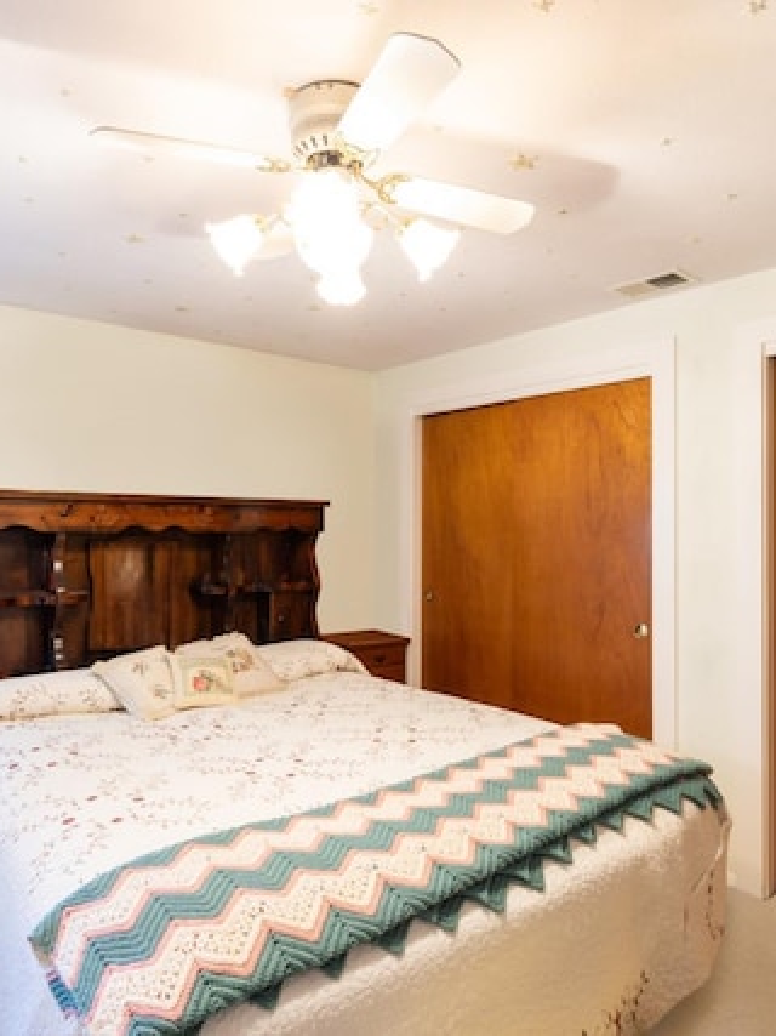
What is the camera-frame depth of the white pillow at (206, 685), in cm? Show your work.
Edges: (173, 683), (234, 683)
Physical size across the line of sight ≈ 25.1 cm
Apparent size = 234 − 173 = 61 px
Focal length ≈ 720 px
Depth = focal length × physical size ÷ apparent size = 720 × 25.1 ÷ 61 = 296.3 cm
